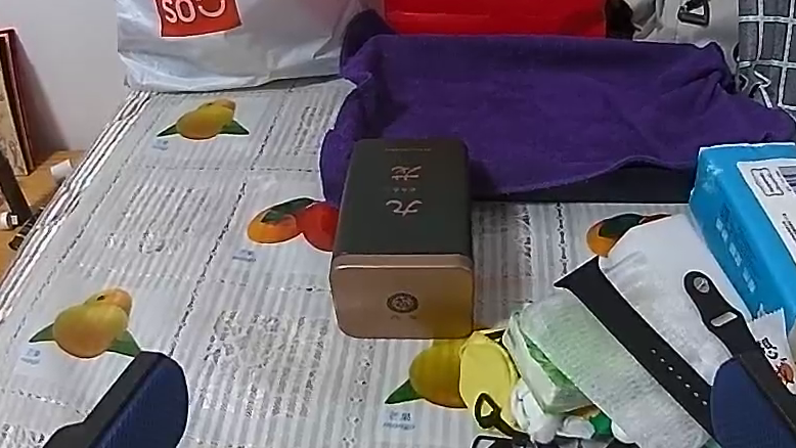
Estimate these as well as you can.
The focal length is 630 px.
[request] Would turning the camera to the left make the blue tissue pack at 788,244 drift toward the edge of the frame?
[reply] yes
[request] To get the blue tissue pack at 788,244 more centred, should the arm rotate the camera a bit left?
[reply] no
